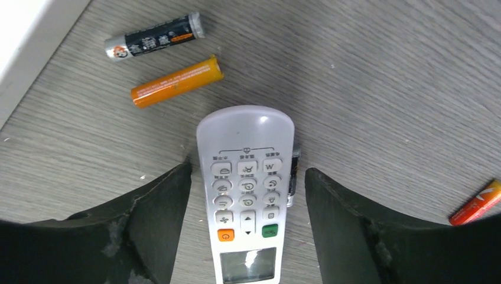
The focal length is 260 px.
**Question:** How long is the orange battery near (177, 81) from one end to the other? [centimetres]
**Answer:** 4.3 centimeters.

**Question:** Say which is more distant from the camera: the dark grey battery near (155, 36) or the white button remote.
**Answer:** The white button remote.

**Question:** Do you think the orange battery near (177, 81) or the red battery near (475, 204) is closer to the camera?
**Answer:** The orange battery.

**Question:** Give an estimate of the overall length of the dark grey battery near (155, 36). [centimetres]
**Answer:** 4.2 centimeters.

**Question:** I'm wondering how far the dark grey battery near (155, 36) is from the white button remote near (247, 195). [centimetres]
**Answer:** 8.7 centimeters.

